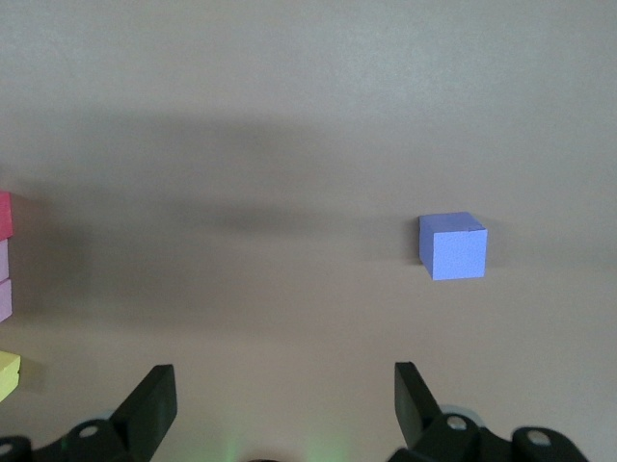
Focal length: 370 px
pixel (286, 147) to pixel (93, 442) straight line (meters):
0.377
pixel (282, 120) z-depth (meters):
0.430
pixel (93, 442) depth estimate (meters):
0.098
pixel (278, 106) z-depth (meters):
0.424
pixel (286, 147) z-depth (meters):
0.440
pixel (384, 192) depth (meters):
0.455
